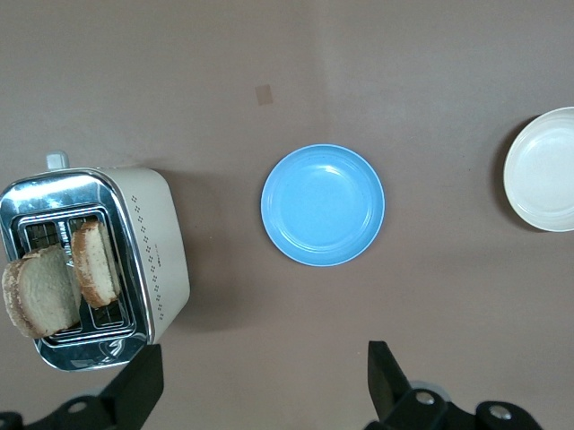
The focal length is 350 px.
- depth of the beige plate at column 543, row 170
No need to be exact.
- The camera is 57 cm from the beige plate at column 543, row 170.
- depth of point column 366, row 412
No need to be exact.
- The camera is 64 cm from point column 366, row 412.
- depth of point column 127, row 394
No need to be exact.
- The camera is 12 cm from point column 127, row 394.
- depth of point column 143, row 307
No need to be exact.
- The camera is 43 cm from point column 143, row 307.
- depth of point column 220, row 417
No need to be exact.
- The camera is 65 cm from point column 220, row 417.
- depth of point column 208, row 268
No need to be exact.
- The camera is 60 cm from point column 208, row 268.
